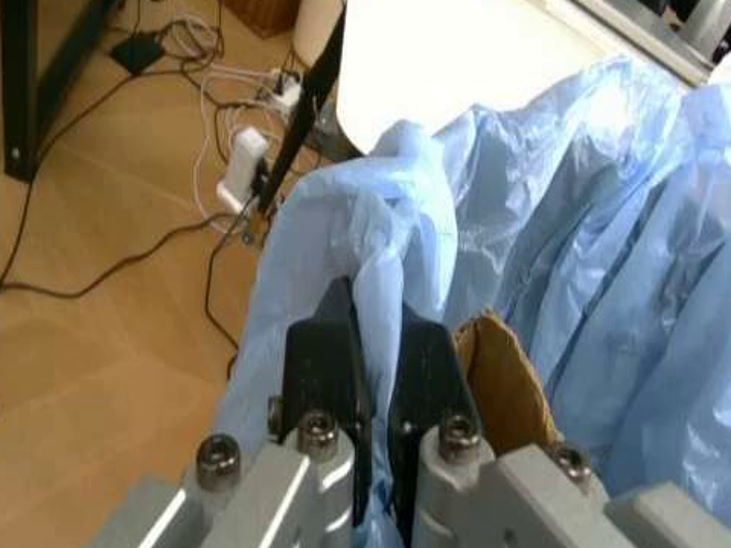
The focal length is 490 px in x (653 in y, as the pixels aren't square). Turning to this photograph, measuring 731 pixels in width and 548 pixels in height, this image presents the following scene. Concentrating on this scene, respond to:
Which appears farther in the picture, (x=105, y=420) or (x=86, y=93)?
(x=86, y=93)

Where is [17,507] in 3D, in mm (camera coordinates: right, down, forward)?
(-570, 287, 738)

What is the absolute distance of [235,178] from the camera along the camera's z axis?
1294mm

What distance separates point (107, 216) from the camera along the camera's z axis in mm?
1115

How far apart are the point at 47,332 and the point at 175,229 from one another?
370 millimetres

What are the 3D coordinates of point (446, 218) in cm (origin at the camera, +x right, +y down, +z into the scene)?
(2.0, -1.0, 12.2)

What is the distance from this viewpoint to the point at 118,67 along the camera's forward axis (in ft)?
4.580

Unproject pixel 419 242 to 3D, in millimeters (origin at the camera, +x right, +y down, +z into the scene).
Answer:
(12, -5, 116)

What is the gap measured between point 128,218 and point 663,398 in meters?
1.177

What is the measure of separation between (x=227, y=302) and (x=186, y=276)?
4.25 inches

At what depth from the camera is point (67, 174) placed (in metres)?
1.123

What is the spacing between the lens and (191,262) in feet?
3.824

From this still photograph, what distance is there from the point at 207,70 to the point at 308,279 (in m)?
1.638

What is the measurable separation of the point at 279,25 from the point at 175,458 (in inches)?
55.27

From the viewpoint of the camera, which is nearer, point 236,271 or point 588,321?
point 588,321

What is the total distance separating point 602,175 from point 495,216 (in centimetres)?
4.1

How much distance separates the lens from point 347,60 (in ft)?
1.066

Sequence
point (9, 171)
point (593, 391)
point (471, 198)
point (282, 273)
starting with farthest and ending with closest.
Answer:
1. point (9, 171)
2. point (593, 391)
3. point (471, 198)
4. point (282, 273)

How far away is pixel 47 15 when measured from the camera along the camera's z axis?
1379 mm

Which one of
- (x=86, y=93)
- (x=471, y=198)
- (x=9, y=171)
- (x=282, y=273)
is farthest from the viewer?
(x=86, y=93)

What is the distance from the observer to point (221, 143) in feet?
4.743

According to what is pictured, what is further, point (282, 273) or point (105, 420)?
point (105, 420)

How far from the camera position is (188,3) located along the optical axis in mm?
1746
